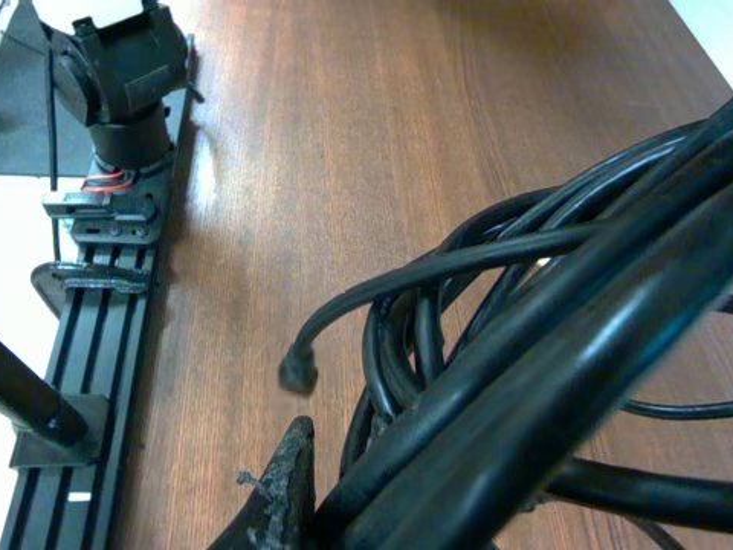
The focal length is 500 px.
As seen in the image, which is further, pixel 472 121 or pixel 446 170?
pixel 472 121

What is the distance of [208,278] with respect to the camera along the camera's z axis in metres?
0.419

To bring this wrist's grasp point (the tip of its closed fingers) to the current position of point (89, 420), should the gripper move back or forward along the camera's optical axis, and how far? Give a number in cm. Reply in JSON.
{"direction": "forward", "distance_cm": 22.6}

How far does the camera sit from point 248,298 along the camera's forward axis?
0.416 meters

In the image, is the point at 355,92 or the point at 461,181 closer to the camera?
the point at 461,181

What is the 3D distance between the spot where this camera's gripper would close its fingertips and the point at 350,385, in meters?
0.301

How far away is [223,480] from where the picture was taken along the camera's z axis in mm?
339

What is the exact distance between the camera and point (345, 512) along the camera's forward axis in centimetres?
6.8

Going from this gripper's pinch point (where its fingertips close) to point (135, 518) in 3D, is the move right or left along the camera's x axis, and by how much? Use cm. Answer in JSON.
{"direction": "left", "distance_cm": 14.7}

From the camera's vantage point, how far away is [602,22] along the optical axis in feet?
2.540

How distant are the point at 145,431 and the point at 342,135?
1.159 ft

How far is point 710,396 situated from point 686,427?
0.146ft

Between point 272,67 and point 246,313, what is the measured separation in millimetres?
328

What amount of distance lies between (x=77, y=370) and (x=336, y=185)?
11.21 inches

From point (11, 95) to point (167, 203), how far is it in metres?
0.249

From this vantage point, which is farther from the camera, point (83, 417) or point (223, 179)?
point (223, 179)

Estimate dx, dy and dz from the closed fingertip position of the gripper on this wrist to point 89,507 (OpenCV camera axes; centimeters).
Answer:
(-16.8, 11.1, 20.4)

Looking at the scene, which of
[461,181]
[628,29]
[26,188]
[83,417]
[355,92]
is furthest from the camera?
[628,29]

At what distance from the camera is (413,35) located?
66.6 centimetres

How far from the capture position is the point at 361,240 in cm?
46.9

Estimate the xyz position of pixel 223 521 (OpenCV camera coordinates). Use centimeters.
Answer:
(-9.6, 16.5, 32.5)

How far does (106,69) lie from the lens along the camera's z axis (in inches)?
12.38

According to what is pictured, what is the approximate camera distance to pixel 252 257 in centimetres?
43.8

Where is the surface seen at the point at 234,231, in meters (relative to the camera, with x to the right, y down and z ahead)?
(-0.122, -0.040, 0.450)

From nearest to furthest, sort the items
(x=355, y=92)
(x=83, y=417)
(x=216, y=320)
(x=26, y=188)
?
1. (x=83, y=417)
2. (x=216, y=320)
3. (x=26, y=188)
4. (x=355, y=92)

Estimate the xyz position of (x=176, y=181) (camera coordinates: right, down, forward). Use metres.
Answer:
(-0.184, -0.091, 0.469)

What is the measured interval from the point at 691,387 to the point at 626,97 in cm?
41.0
